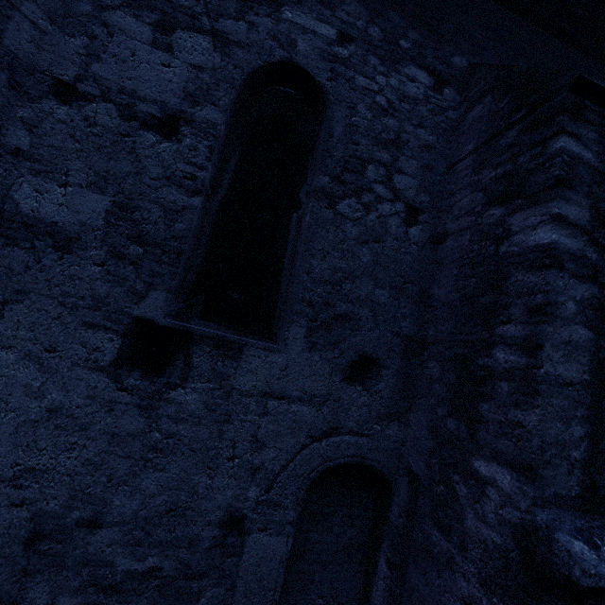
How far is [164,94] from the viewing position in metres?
2.55

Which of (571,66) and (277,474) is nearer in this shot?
(277,474)

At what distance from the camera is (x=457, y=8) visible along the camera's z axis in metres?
3.36

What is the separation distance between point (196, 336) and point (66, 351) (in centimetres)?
92

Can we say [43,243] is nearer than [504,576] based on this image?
No

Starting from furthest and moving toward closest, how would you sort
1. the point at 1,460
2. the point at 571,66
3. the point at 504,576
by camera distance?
the point at 571,66 → the point at 1,460 → the point at 504,576

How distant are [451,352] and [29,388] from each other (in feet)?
10.7

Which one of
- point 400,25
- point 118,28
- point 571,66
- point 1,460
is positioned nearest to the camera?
point 1,460

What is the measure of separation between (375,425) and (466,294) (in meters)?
1.43

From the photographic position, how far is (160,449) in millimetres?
2377

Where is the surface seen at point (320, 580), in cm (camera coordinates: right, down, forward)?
(16, 240, 261)

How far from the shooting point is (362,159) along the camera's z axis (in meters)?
2.96

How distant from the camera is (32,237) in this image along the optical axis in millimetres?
2264

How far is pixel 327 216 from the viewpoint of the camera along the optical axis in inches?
112

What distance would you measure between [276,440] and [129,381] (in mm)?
1278

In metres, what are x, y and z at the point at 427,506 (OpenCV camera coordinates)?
(0.98, 1.59, 2.37)

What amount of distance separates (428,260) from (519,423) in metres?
1.69

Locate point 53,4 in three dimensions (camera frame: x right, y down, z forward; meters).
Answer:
(-1.95, -2.34, 2.37)

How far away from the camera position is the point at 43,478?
2186 millimetres

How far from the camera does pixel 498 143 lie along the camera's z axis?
2566mm

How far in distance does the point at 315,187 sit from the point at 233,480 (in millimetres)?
2653

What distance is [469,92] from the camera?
3.12 m

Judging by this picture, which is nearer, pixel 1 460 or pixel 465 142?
pixel 1 460
